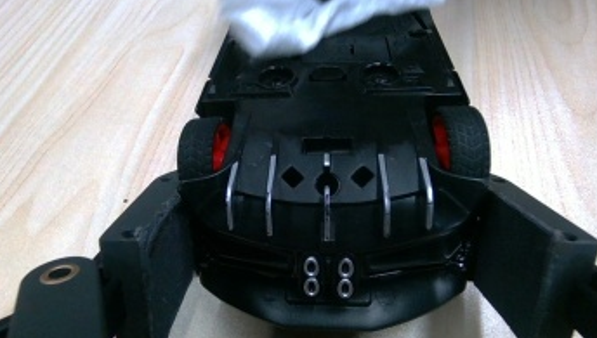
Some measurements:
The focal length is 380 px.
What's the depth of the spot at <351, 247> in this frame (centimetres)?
About 6.8 centimetres.
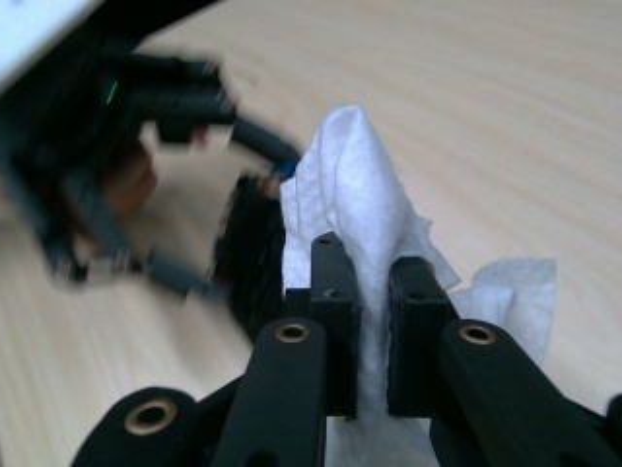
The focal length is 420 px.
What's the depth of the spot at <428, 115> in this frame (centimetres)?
About 29.5 centimetres.
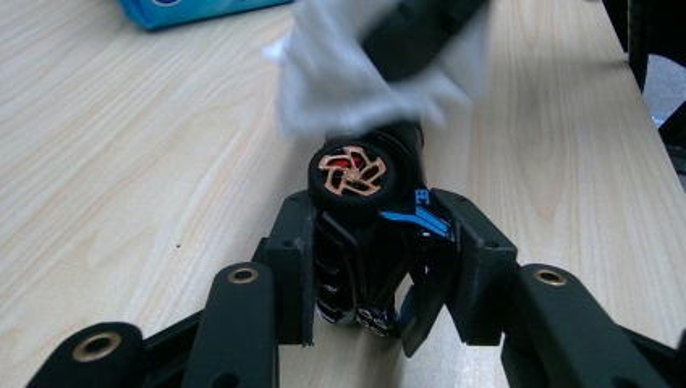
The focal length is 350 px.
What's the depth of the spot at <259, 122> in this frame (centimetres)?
About 19.6 centimetres.
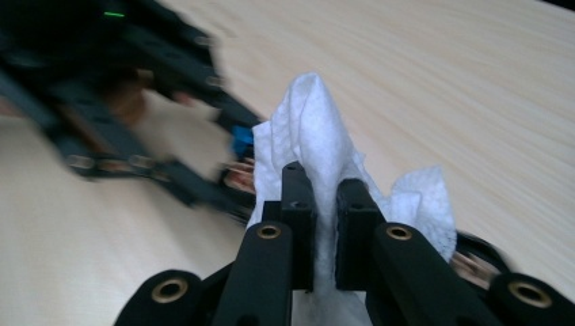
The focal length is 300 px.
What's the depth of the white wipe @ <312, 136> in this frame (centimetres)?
About 9.2 centimetres.
